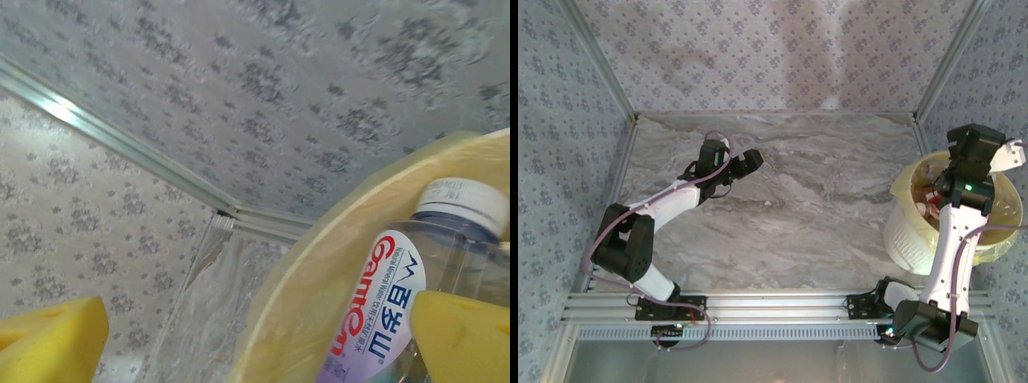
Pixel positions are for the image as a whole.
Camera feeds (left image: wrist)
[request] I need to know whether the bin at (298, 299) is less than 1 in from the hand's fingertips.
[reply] No.
